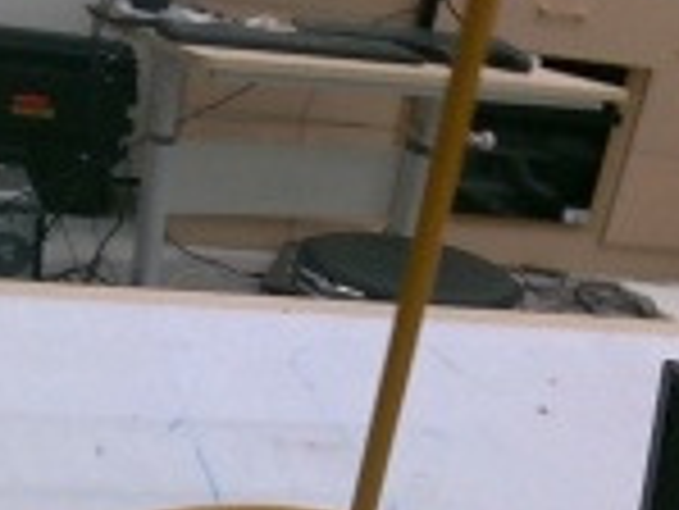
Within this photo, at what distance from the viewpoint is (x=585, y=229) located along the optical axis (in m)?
3.167

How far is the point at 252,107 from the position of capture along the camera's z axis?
2.773 metres

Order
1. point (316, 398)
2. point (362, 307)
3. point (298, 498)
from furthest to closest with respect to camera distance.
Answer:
point (362, 307)
point (316, 398)
point (298, 498)

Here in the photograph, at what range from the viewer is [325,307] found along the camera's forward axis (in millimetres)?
505

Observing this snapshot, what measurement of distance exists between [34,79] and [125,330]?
8.105 ft

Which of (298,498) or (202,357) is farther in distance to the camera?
(202,357)

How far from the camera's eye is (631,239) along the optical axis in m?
3.199

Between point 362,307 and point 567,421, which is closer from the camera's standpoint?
point 567,421

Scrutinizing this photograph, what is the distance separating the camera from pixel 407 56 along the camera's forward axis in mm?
1721

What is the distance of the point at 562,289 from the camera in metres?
3.052

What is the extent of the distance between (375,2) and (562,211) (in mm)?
900

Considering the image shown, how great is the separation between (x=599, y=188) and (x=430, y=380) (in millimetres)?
2839

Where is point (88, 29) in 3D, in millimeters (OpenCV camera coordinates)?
(-785, -700, 3093)

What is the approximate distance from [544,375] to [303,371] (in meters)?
0.111

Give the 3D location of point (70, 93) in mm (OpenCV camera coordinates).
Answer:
(-747, -448, 2727)

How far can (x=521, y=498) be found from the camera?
0.329 metres

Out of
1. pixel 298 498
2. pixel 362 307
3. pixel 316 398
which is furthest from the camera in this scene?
pixel 362 307

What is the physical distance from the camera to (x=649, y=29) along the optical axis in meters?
2.942

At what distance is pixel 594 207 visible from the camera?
3.162m

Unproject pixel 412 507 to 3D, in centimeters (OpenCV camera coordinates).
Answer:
(2.2, 7.9, 30.8)

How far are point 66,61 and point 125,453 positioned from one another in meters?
2.557

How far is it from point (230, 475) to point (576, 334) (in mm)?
239

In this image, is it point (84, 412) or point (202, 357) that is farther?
point (202, 357)
